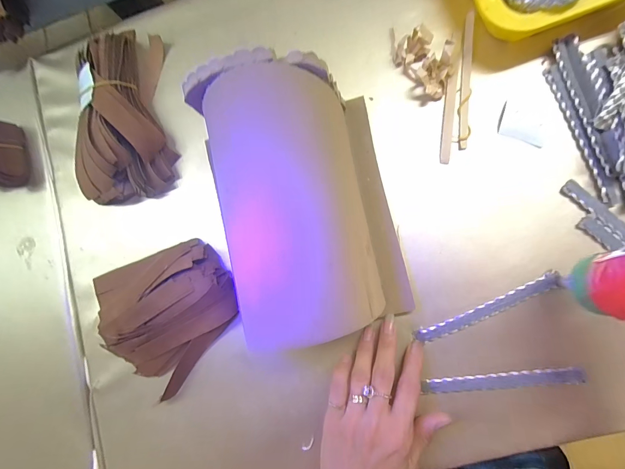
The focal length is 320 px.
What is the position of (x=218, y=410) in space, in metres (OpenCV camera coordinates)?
(-0.093, 0.173, 0.311)

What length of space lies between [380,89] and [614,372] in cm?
31.4

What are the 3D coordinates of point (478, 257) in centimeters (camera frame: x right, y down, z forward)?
(15.0, 2.1, 28.6)

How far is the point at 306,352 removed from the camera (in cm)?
29.6

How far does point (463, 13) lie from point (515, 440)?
39.2 cm

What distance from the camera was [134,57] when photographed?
0.34 metres

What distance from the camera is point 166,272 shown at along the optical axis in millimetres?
294

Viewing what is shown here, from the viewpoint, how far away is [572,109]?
0.922 ft

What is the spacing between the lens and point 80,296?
1.075 feet

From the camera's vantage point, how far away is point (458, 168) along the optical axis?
295 mm

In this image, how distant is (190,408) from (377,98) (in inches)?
14.08

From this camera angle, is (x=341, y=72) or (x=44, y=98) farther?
(x=44, y=98)

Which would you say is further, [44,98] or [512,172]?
[44,98]

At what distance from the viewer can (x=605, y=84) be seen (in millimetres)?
272

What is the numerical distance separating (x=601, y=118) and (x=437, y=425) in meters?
0.29

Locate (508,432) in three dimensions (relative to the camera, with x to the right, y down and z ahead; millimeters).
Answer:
(168, 170, 272)

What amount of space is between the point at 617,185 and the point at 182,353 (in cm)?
41.8

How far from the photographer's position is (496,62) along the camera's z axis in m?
0.30

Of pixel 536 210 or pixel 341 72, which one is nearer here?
pixel 536 210

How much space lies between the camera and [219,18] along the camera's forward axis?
33.6 centimetres

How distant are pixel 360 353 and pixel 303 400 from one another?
0.07m
